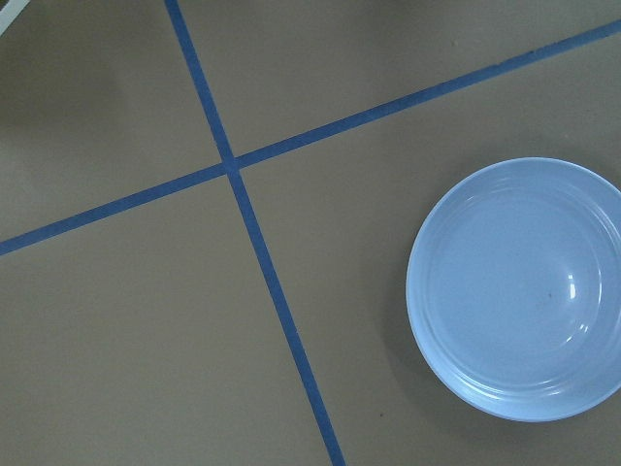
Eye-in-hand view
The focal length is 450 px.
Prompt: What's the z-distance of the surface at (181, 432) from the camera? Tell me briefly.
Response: The depth is 34.4 cm.

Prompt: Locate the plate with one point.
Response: (520, 292)

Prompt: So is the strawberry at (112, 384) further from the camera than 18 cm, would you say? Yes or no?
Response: I can't spot any strawberry.

